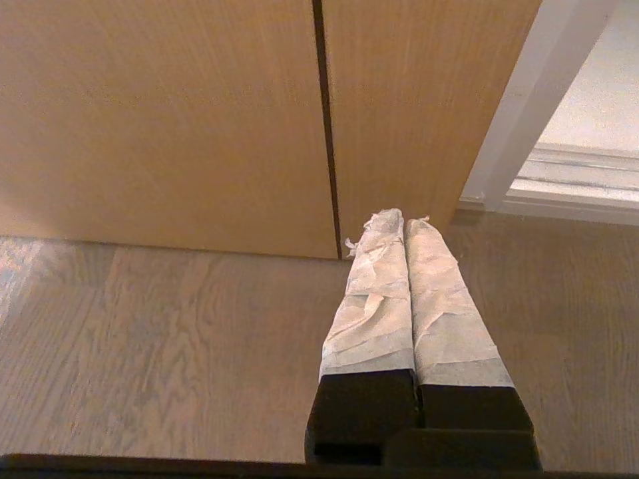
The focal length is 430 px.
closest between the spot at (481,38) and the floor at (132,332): spot at (481,38)
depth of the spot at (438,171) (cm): 48
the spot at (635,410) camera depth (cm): 62
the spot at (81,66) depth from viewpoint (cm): 41
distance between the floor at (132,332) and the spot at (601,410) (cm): 76
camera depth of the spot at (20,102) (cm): 47
